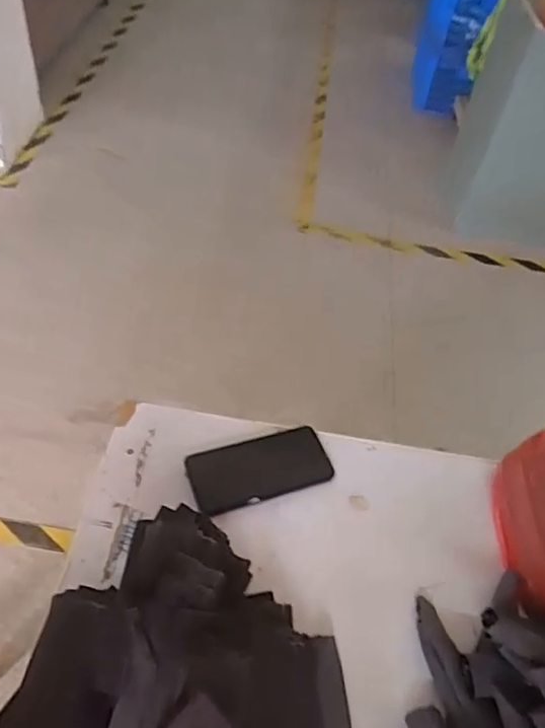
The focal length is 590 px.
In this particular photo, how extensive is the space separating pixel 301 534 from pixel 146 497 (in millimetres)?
179

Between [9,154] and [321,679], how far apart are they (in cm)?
229.2

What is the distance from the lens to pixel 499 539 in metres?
0.657

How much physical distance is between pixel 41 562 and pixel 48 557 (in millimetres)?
18

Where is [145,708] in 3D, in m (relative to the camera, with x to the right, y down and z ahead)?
(-0.106, 0.287, 0.493)

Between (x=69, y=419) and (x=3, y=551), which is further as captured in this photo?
(x=69, y=419)

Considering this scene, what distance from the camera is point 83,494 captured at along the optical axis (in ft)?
4.795

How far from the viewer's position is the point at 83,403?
1629mm

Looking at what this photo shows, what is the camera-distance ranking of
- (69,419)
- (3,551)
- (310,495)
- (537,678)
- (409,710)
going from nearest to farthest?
(537,678) → (409,710) → (310,495) → (3,551) → (69,419)

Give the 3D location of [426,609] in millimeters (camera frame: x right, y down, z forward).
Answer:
(156, 249, 604)

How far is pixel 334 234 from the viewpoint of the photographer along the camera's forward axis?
8.082ft

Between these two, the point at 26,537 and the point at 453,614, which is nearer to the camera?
the point at 453,614

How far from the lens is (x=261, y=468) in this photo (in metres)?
0.690

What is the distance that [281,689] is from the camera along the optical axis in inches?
20.35

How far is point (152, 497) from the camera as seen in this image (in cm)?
66.4

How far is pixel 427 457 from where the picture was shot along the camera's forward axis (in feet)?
2.387

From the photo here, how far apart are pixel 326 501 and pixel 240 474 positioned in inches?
4.10

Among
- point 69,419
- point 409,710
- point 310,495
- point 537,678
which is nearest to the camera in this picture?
point 537,678

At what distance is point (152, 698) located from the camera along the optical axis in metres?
0.494

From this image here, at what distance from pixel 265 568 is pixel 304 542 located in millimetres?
51

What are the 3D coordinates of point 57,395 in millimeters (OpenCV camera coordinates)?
(-606, 90, 1648)

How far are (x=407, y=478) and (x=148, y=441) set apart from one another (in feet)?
1.025

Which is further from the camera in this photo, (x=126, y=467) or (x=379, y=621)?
(x=126, y=467)
